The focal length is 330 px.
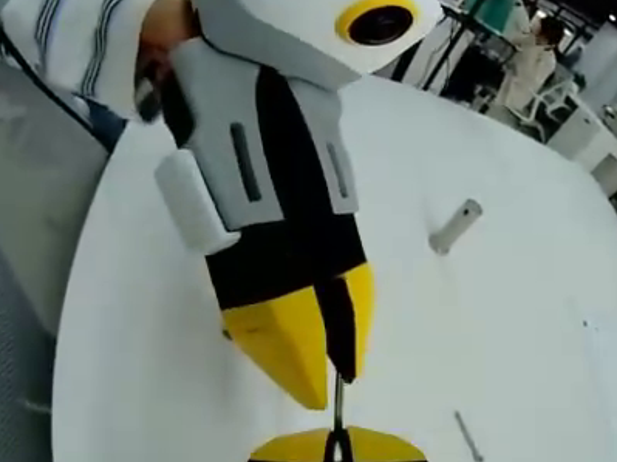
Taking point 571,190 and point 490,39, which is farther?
point 490,39

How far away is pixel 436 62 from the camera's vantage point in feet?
5.631

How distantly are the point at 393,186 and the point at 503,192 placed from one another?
0.214 metres

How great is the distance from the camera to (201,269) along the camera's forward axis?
23.5cm

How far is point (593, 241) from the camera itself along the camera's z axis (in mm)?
470

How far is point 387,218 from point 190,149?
257 mm

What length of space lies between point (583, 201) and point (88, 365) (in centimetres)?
90.7

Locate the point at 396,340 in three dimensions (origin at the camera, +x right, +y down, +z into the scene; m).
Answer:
(0.069, 0.085, 0.238)

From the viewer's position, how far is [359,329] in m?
0.124

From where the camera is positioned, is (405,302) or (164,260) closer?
(164,260)

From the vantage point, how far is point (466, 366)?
0.238 metres

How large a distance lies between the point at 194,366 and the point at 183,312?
0.039 meters

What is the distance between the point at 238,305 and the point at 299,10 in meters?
0.090

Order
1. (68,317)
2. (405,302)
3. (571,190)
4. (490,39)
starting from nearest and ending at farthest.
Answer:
(68,317)
(405,302)
(571,190)
(490,39)

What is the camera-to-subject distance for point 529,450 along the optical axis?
19.7cm

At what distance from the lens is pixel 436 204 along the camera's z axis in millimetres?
357

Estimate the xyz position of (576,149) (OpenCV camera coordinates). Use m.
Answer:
(2.490, -0.920, 2.278)

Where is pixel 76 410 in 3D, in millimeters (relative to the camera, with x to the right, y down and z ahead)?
(-155, 106, 148)

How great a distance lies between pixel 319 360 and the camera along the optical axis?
0.100 meters

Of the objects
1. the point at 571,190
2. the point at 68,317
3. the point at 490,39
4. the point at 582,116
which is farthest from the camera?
the point at 582,116

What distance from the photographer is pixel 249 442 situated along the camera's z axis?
169 mm

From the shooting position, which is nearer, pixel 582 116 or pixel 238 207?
pixel 238 207

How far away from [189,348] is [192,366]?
0.51 inches
